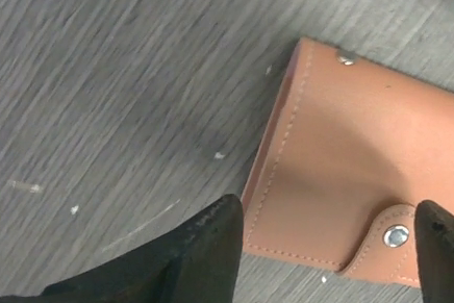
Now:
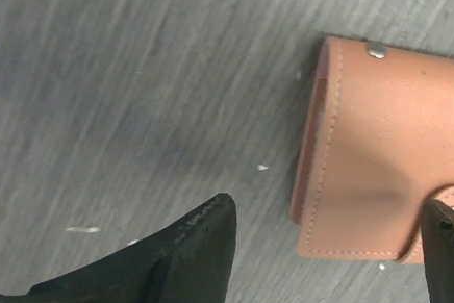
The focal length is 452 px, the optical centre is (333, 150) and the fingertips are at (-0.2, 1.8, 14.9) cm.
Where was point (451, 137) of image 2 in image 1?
[406, 155]
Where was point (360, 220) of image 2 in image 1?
[306, 223]
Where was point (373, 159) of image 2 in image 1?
[326, 163]
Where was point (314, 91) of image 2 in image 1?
[281, 88]
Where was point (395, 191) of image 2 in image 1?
[344, 199]
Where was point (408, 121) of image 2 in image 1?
[366, 130]
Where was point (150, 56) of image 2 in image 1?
[125, 25]
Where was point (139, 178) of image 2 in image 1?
[92, 143]
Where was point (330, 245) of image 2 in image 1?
[273, 244]
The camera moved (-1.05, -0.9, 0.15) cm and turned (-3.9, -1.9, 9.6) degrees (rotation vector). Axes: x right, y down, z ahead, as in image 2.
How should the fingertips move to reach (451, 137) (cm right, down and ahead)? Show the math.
Same point in image 1: (406, 155)
Lens distortion: small
Corrected for the turn = (406, 155) rotated by (3.9, 1.9, -9.6) degrees = (419, 111)
Shift in x = 419 - 451 = -32 px
Pixels from centre = 419 - 333 = 86 px
Depth = (focal length * move right - pixels from centre * move ahead) / shift = (452 * (-1.05) - 86 * 0.15) / (-32) = (-474.6 - 12.9) / (-32) = -487.5 / (-32) = 15.2 cm
Right of the camera = (x - centre x) * depth / focal length = (451 - 333) * 15.2 / 452 = 4.0 cm
Down from the camera = (y - centre y) * depth / focal length = (137 - 150) * 15.2 / 452 = -0.4 cm
Offset = (right, down, depth) - fingertips = (4.0, -0.4, 15.2) - (-0.2, 1.8, 14.9) = (4.2, -2.2, 0.3) cm
Would the fingertips close on that exact spot? no
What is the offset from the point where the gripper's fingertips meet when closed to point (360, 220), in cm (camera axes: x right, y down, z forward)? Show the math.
Same point in image 1: (306, 223)
Lens distortion: small
Corrected for the turn = (306, 223) rotated by (3.9, 1.9, -9.6) degrees = (331, 194)
Shift in x = 331 - 360 = -29 px
Pixels from centre = 331 - 333 = -2 px
Depth = (focal length * move right - pixels from centre * move ahead) / shift = (452 * (-1.05) - (-2) * 0.15) / (-29) = (-474.6 - (-0.3)) / (-29) = -474.3 / (-29) = 16.4 cm
Right of the camera = (x - centre x) * depth / focal length = (360 - 333) * 16.4 / 452 = 1.0 cm
Down from the camera = (y - centre y) * depth / focal length = (220 - 150) * 16.4 / 452 = 2.5 cm
Offset = (right, down, depth) - fingertips = (1.0, 2.5, 16.4) - (-0.2, 1.8, 14.9) = (1.2, 0.7, 1.5) cm
Would the fingertips close on that exact spot? maybe
